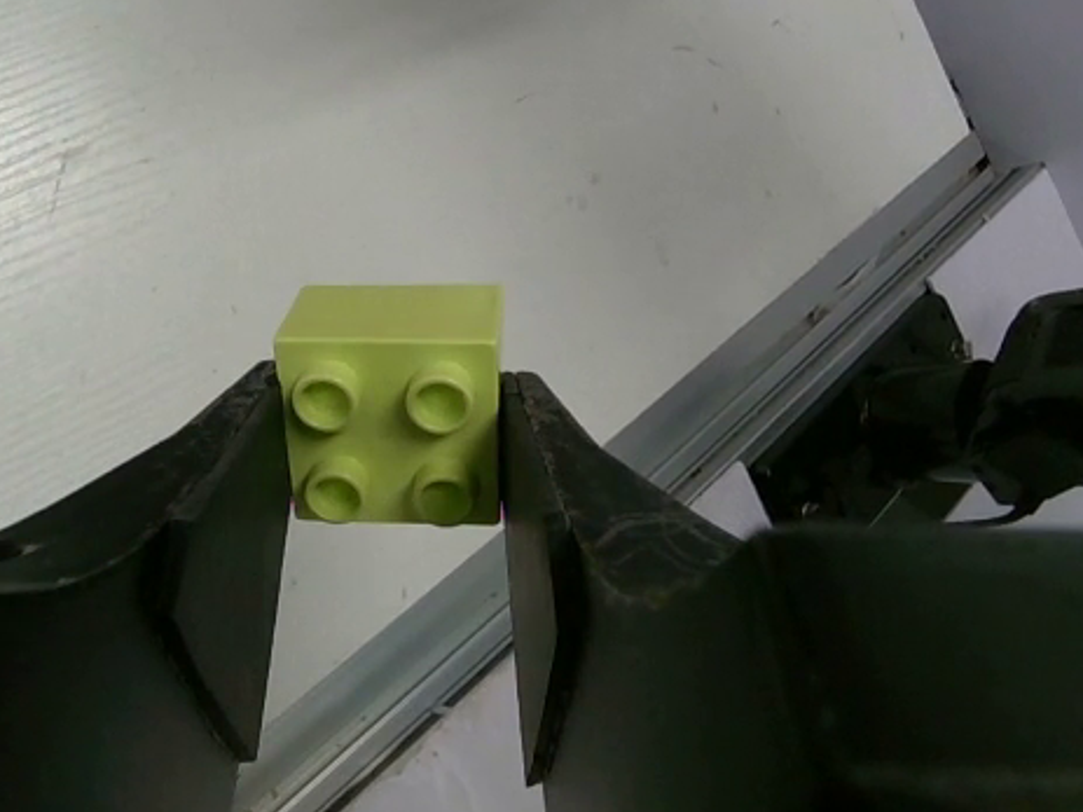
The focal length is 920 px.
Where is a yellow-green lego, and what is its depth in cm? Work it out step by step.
Position in the image: (389, 370)
Endpoints: (388, 286), (388, 520)
Size in the image = 520 - 286 = 234 px
Physical size ~ 3.6 cm
Distance = focal length * physical size / size in the image = 920 * 3.6 / 234 = 14.2 cm
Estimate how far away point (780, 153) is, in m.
0.514
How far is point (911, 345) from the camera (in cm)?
53.9
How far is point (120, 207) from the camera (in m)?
0.324
